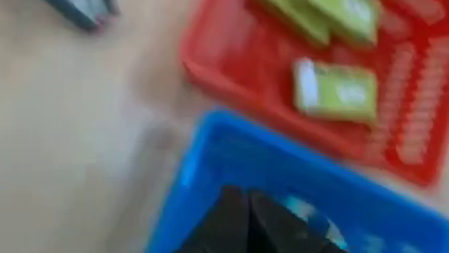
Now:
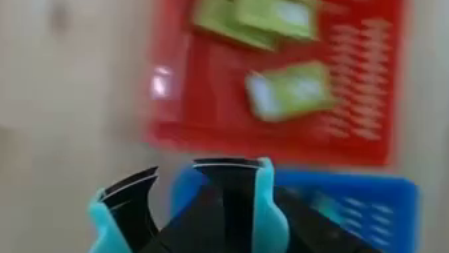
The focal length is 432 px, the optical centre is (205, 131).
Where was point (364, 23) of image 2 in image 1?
[430, 42]
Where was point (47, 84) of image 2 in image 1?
[88, 2]
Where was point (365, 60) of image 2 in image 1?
[423, 82]
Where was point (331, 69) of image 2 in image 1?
[381, 85]
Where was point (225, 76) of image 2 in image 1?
[271, 57]
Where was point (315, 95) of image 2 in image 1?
[360, 104]
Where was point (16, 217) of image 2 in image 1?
[8, 126]
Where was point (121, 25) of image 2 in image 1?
out of view
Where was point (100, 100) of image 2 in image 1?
[137, 37]
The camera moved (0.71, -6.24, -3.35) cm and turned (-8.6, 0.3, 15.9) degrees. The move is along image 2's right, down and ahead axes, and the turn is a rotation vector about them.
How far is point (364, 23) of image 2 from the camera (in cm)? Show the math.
Match in image 1: (430, 42)
Lens distortion: small
Corrected for the turn = (430, 42) rotated by (8.6, -0.3, -15.9) degrees = (395, -90)
Disparity in y = -90 - 23 = -113 px
Pixels from centre = -90 - 131 = -221 px
Depth = (focal length × move down - pixels from centre × move ahead) / disparity = (432 × (-6.24) - (-221) × (-3.35)) / (-113) = (-2695.68 - 740.35) / (-113) = -3436.03 / (-113) = 30.4 cm
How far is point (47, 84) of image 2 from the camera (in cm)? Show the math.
Match in image 1: (88, 2)
Lens distortion: small
Corrected for the turn = (88, 2) rotated by (8.6, -0.3, -15.9) degrees = (38, -31)
Disparity in y = -31 - 84 = -115 px
Pixels from centre = -31 - 131 = -162 px
Depth = (focal length × move down - pixels from centre × move ahead) / disparity = (432 × (-6.24) - (-162) × (-3.35)) / (-115) = (-2695.68 - 542.7) / (-115) = -3238.38 / (-115) = 28.2 cm
